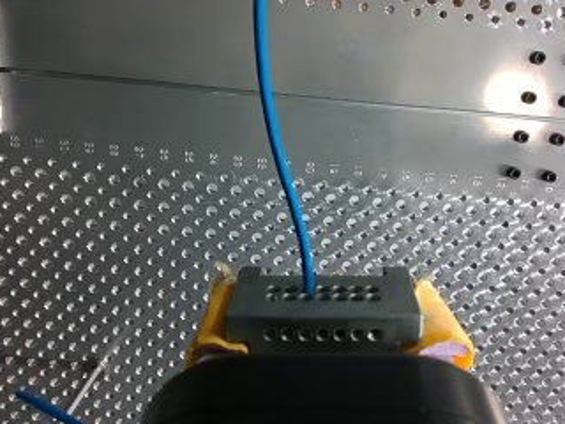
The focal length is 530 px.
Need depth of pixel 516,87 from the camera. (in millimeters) Approximately 412 millimeters.
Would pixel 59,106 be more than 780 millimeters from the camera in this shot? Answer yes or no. No.
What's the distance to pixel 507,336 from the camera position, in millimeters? Approximately 474 millimeters.
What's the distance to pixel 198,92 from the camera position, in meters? Approximately 0.427 meters.
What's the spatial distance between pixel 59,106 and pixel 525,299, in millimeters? Approximately 425 millimeters.
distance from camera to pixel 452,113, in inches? Approximately 16.5 inches.
